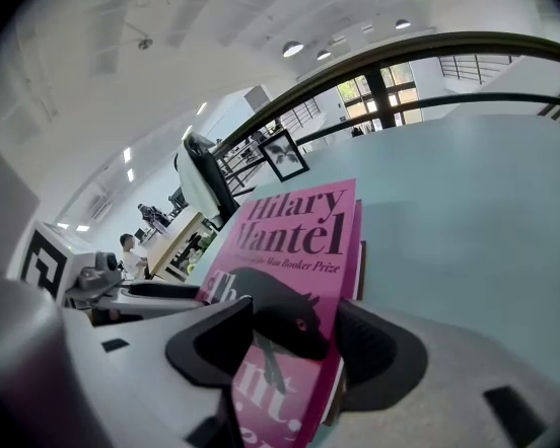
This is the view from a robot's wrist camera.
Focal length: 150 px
quick q: the surface at column 217, row 225 farther from cam than the surface at column 319, row 195? (Y/N)
Y.
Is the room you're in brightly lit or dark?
Brightly lit
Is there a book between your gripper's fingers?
Yes, a book is between my gripper's fingers.
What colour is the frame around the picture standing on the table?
The picture frame is black.
